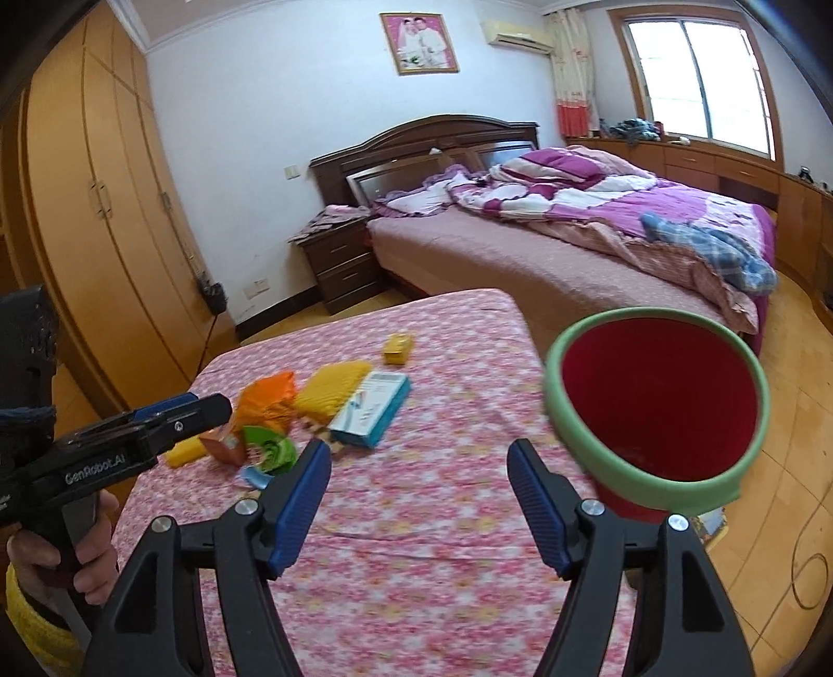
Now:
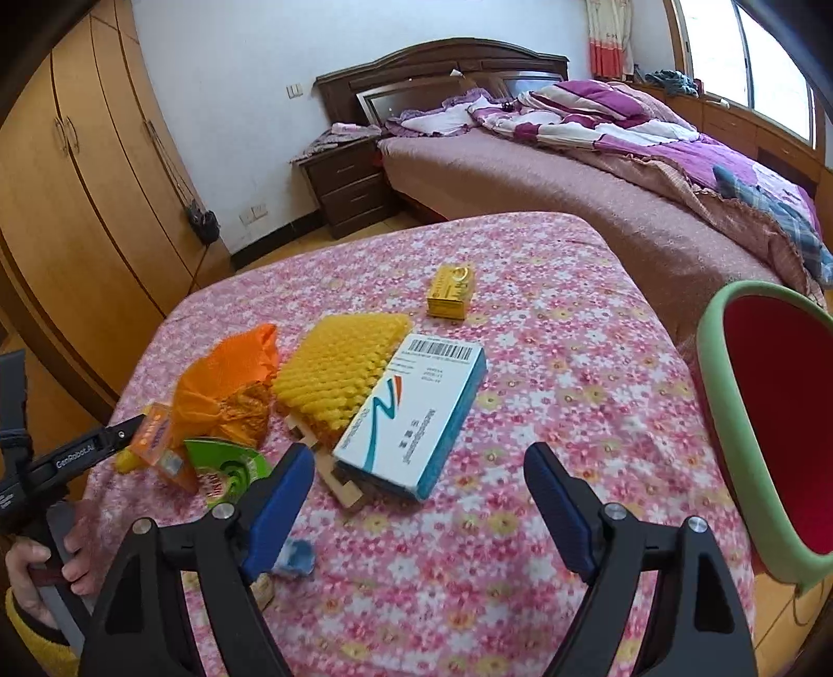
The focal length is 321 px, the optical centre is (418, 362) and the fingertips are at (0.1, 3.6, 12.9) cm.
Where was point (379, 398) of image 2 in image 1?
[353, 401]
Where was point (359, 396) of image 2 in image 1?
[342, 400]
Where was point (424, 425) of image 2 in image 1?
[373, 410]
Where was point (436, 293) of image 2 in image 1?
[387, 350]
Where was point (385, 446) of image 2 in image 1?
[353, 421]
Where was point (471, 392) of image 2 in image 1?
[401, 397]
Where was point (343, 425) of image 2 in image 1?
[333, 414]
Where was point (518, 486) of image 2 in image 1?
[422, 439]
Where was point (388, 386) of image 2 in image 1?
[358, 396]
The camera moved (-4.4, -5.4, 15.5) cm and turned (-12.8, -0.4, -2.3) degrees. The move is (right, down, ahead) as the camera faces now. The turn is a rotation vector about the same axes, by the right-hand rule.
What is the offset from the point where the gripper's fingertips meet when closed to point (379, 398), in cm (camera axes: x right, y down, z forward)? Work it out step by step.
Match in image 1: (353, 401)
Lens distortion: small
With the camera's turn undone = (353, 401) rotated by (12.8, 0.4, 2.3) degrees = (355, 326)
Shift in y = 326 - 398 = -72 px
Pixels from centre = 326 - 362 = -36 px
Depth = (focal length × move down - pixels from centre × move ahead) / shift = (321 × (-5.4) - (-36) × 15.5) / (-72) = (-1733.4 - (-558)) / (-72) = -1175.4 / (-72) = 16.3 cm
Right of the camera = (x - centre x) × depth / focal length = (379 - 418) × 16.3 / 321 = -2.0 cm
Down from the camera = (y - centre y) × depth / focal length = (398 - 362) × 16.3 / 321 = 1.8 cm
Offset = (right, down, depth) - fingertips = (-2.0, 1.8, 16.3) - (0.1, 3.6, 12.9) = (-2.1, -1.8, 3.4) cm
Between the fingers? no
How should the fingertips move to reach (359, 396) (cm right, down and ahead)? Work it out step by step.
Match in image 1: (342, 400)
Lens distortion: small
With the camera's turn undone = (342, 400) rotated by (12.8, 0.4, 2.3) degrees = (344, 325)
Shift in y = 325 - 396 = -71 px
Pixels from centre = 325 - 362 = -37 px
Depth = (focal length × move down - pixels from centre × move ahead) / shift = (321 × (-5.4) - (-37) × 15.5) / (-71) = (-1733.4 - (-573.5)) / (-71) = -1159.9 / (-71) = 16.3 cm
Right of the camera = (x - centre x) × depth / focal length = (359 - 418) × 16.3 / 321 = -3.0 cm
Down from the camera = (y - centre y) × depth / focal length = (396 - 362) × 16.3 / 321 = 1.7 cm
Offset = (right, down, depth) - fingertips = (-3.0, 1.7, 16.3) - (0.1, 3.6, 12.9) = (-3.1, -1.9, 3.4) cm
Between the fingers? no
